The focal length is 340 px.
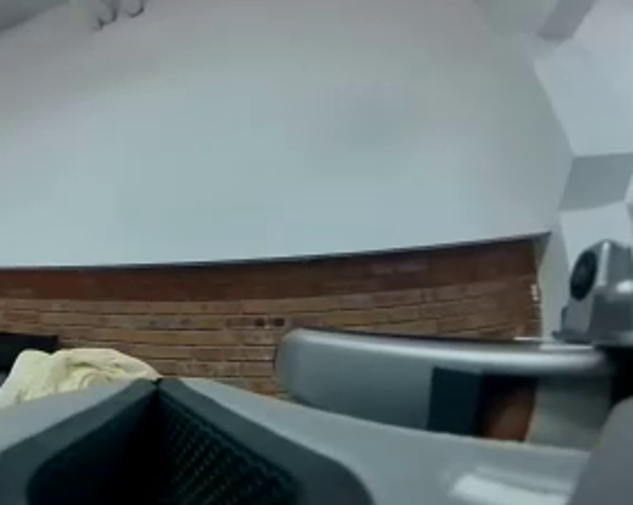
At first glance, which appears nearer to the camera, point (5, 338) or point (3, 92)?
point (5, 338)

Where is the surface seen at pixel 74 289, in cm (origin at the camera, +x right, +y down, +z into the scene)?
(-101.6, 18.8, 120.4)

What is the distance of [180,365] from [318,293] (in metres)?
0.602

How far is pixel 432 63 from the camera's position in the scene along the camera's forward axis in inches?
58.04

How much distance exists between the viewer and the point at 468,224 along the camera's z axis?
4.473ft

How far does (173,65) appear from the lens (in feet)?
4.356

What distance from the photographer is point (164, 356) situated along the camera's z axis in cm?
121.8

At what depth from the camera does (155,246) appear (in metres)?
1.192

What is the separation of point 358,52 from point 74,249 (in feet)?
4.975

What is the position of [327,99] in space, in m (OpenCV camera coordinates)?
(0.076, -0.621, 1.378)

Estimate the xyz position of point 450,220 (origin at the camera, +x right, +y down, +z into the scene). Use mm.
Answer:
(505, -113, 1355)

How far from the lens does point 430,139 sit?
1.402 metres

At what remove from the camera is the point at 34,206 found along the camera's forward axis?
3.720 ft

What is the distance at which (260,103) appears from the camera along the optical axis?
1341 mm

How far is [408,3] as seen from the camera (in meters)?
1.534

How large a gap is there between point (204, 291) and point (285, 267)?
0.329m

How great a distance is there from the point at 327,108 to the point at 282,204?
0.452 m

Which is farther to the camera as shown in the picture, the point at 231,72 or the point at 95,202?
the point at 231,72

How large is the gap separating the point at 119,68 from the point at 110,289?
3.592ft

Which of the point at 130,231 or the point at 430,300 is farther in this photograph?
the point at 430,300

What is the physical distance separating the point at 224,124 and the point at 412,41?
0.955 metres
